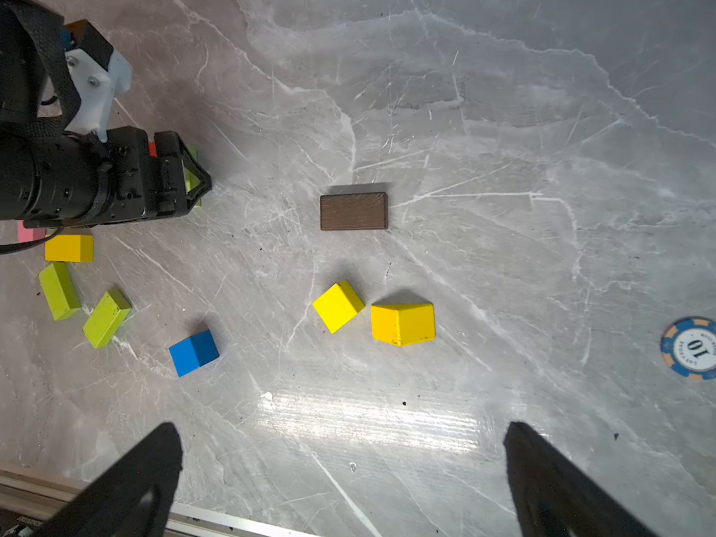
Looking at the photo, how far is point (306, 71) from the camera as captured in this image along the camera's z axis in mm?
309

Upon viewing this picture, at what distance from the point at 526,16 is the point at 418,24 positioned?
8.5 centimetres

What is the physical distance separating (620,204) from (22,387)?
0.69 m

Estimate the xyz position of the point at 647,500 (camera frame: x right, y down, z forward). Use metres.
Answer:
(0.210, 0.158, 0.261)

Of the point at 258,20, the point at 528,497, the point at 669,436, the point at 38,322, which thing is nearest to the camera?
the point at 528,497

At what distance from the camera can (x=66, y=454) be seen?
0.41 metres

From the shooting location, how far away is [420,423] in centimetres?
29.8

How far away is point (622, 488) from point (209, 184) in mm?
428

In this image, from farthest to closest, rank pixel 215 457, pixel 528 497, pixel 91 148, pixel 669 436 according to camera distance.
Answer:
pixel 215 457, pixel 669 436, pixel 91 148, pixel 528 497

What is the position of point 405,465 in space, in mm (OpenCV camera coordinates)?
(41, 162, 304)

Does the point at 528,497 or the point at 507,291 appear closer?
the point at 528,497

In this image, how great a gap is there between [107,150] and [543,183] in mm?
342

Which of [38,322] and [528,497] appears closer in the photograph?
[528,497]

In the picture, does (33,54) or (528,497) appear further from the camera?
(33,54)

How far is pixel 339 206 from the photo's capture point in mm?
292

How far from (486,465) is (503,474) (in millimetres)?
14

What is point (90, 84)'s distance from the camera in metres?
0.24

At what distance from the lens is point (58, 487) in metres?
0.42

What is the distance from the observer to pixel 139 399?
37.7 centimetres

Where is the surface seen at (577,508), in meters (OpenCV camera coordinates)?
(0.044, 0.045, 0.071)

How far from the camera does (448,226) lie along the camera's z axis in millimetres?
285

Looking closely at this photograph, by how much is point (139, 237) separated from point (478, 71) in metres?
0.38

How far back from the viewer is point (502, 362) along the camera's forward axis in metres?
0.28
